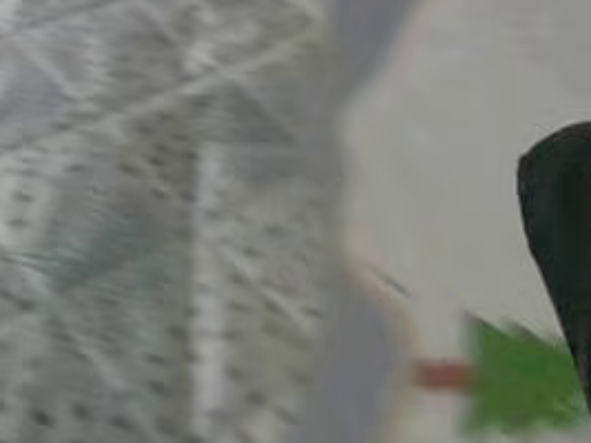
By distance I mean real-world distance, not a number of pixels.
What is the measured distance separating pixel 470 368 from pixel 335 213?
11.9cm

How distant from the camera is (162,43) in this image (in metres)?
0.585

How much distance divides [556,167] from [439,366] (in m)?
0.200

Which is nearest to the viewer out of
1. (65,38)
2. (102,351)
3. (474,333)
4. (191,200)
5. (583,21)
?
(474,333)

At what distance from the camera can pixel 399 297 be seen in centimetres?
32.5

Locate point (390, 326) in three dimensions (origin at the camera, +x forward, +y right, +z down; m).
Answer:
(0.321, 0.031, 0.035)

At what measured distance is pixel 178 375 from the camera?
42.1 centimetres

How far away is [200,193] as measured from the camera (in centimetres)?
50.1

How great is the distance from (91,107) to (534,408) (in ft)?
1.103

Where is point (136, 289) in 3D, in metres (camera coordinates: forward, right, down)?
(0.449, -0.079, 0.033)

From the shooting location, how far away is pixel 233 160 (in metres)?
0.523

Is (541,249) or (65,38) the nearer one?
(541,249)

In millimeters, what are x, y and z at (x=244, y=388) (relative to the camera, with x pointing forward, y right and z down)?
(424, -24, 75)

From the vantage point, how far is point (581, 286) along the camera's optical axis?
100 millimetres

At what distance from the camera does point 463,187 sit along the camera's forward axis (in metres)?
0.339

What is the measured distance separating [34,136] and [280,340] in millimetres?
187

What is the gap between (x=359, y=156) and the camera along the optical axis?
38.5cm

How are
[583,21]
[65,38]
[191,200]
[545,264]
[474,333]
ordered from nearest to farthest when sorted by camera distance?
[545,264] → [474,333] → [583,21] → [191,200] → [65,38]

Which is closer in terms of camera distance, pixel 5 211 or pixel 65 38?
pixel 5 211

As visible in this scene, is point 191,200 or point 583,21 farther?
point 191,200

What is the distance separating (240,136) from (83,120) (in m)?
0.094

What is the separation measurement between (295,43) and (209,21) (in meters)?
0.062

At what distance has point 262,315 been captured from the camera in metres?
0.453
